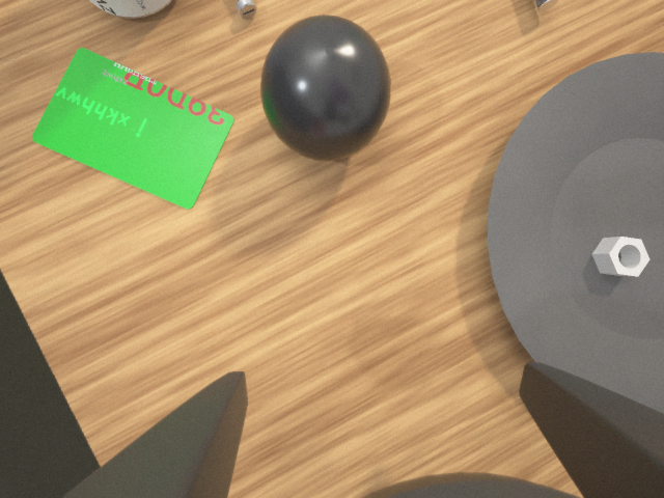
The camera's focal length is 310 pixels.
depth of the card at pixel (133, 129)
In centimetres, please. roughly 16.0 centimetres
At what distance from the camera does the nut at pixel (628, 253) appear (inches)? roughly 6.6 inches
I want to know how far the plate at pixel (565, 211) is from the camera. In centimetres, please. roughly 17.0 centimetres
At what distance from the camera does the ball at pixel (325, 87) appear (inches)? roughly 4.4 inches
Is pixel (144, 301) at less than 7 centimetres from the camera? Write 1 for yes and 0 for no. 0
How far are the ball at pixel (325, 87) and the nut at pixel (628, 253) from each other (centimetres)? roughly 17.9 centimetres
